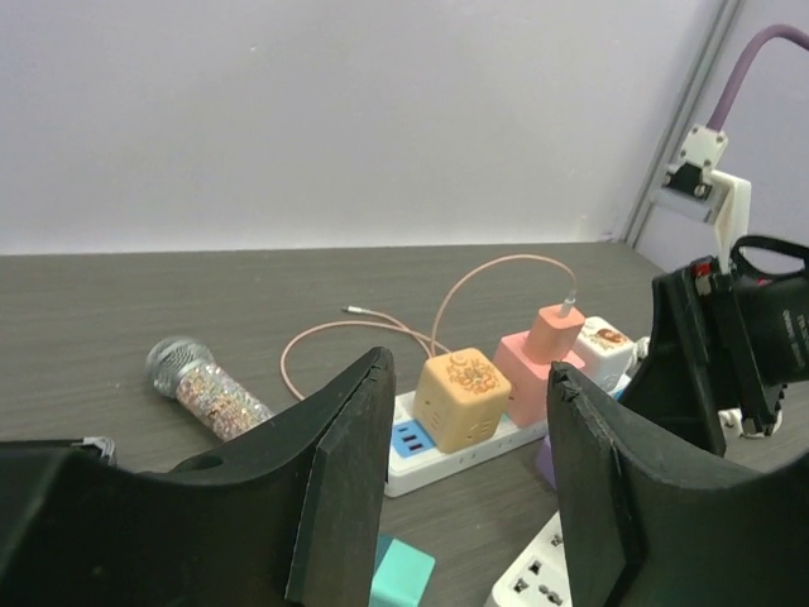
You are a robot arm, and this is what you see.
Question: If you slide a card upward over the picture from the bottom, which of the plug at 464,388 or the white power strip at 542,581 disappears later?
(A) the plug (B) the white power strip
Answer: (A) the plug

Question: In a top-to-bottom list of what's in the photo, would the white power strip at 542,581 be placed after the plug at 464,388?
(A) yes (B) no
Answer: (A) yes

